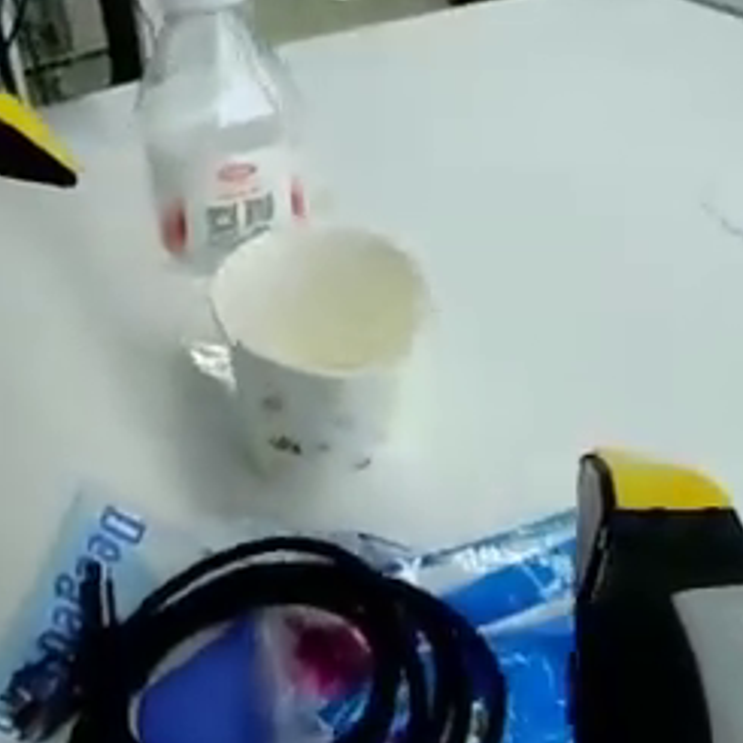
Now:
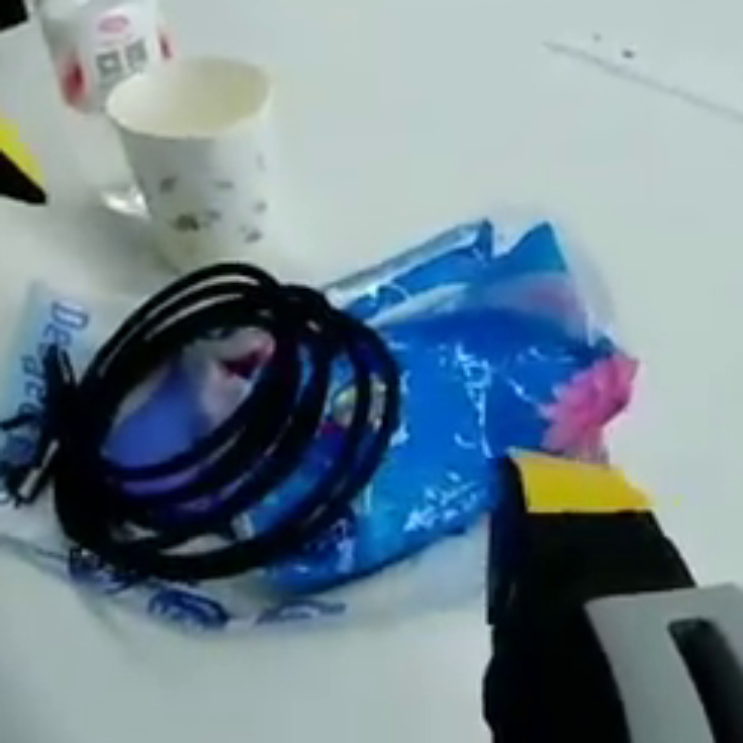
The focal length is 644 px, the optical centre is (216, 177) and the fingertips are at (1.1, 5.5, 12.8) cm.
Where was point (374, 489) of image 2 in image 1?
out of view
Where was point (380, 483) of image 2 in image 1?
out of view
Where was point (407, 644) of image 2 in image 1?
out of view
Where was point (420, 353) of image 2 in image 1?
[534, 668]
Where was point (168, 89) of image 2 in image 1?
[291, 297]
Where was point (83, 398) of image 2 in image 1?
[121, 648]
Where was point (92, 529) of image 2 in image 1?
out of view
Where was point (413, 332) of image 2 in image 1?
[534, 645]
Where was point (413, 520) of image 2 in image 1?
out of view
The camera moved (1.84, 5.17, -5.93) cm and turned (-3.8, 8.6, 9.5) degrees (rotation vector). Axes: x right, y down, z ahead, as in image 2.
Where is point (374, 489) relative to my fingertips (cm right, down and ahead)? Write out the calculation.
Match in image 1: out of view, so can't triangulate
Depth ≈ 16.2 cm
Right of the camera ≈ 4.4 cm
Down from the camera ≈ 8.8 cm
Offset = (right, down, depth) - fingertips = (4.4, 8.8, 16.2) - (1.1, 5.5, 12.8) = (3.3, 3.3, 3.4) cm
If I closed now, would that point be between the fingertips? no
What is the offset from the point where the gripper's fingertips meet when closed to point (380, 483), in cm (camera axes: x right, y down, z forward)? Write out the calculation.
Match in image 1: out of view, so can't triangulate
Depth ≈ 16.2 cm
Right of the camera ≈ 4.6 cm
Down from the camera ≈ 8.6 cm
Offset = (right, down, depth) - fingertips = (4.6, 8.6, 16.2) - (1.1, 5.5, 12.8) = (3.5, 3.1, 3.4) cm
If I closed now, would that point be between the fingertips? no
